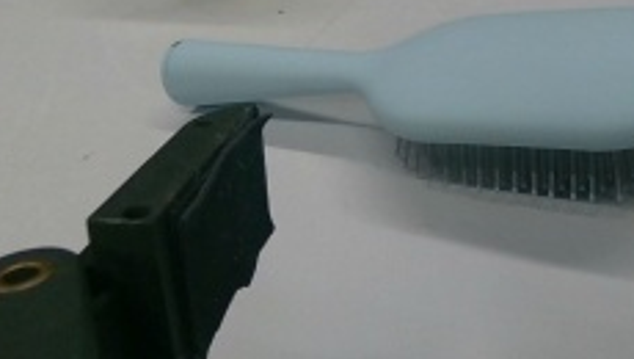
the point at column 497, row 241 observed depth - 7.2 inches
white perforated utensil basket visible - no
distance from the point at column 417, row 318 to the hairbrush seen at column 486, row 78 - 3.0 inches
